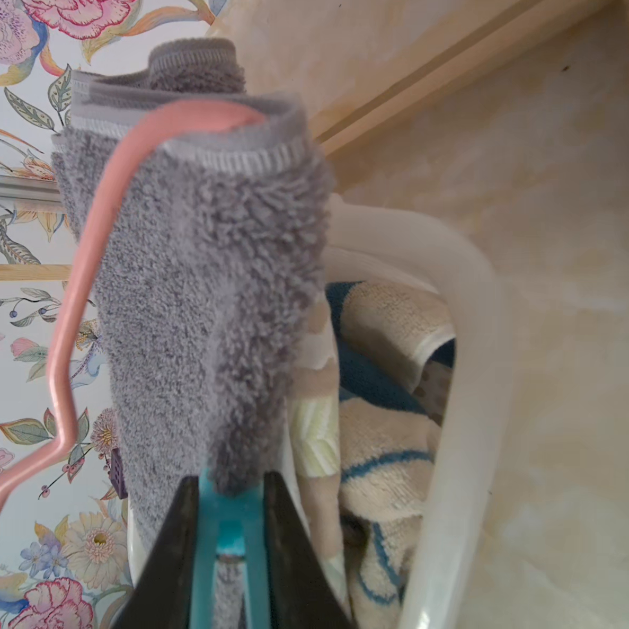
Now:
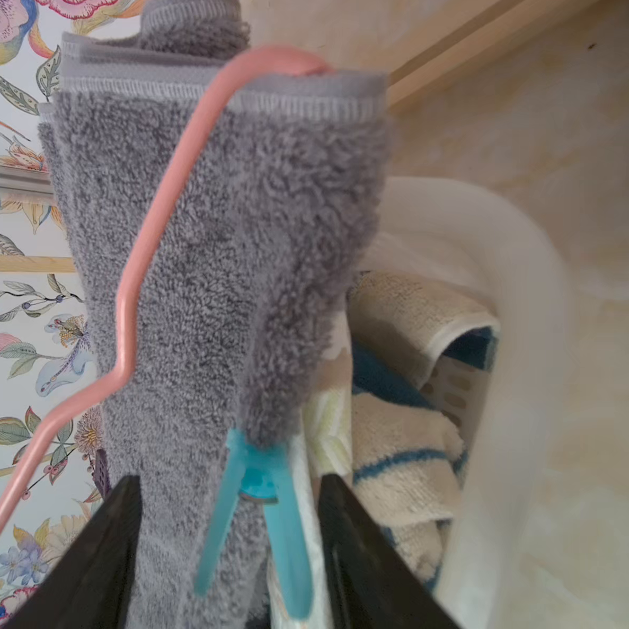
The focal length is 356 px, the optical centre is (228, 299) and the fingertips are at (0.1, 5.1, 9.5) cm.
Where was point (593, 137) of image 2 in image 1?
[567, 155]
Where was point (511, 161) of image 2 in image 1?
[493, 176]
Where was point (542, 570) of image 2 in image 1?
[527, 564]
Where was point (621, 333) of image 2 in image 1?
[595, 341]
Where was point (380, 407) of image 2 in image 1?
[368, 412]
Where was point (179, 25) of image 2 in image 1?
[189, 69]
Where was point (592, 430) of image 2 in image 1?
[570, 433]
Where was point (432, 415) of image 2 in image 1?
[417, 419]
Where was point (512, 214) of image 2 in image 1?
[465, 246]
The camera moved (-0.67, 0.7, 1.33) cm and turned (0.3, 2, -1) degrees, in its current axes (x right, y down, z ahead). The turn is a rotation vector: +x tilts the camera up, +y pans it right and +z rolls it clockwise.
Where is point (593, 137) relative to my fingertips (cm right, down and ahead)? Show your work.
Match in image 1: (567, 155)
Lens distortion: small
Without the rotation = (567, 155) rotated by (-0.3, -2, 1) degrees = (546, 167)
Disparity in x = 546 - 593 = -47 px
Pixels from centre = 546 - 228 = 318 px
Depth = (focal length · move right - pixels from centre · move ahead) / disparity = (356 · (-0.67) - 318 · 1.33) / (-47) = (-238.52 - 422.94) / (-47) = -661.46 / (-47) = 14.1 cm
Right of the camera ≈ 14.5 cm
Down from the camera ≈ -6.0 cm
Offset = (right, down, depth) - fingertips = (14.5, -6.0, 14.1) - (0.1, 5.1, 9.5) = (14.4, -11.1, 4.6) cm
Between the fingers? no
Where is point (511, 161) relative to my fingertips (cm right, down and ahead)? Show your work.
Match in image 1: (493, 176)
Lens distortion: small
Without the rotation = (493, 176) rotated by (-0.3, -2, 1) degrees = (476, 186)
Disparity in x = 476 - 511 = -35 px
Pixels from centre = 476 - 228 = 248 px
Depth = (focal length · move right - pixels from centre · move ahead) / disparity = (356 · (-0.67) - 248 · 1.33) / (-35) = (-238.52 - 329.84) / (-35) = -568.36 / (-35) = 16.2 cm
Right of the camera ≈ 12.9 cm
Down from the camera ≈ -5.9 cm
Offset = (right, down, depth) - fingertips = (12.9, -5.9, 16.2) - (0.1, 5.1, 9.5) = (12.8, -11.0, 6.7) cm
Between the fingers? no
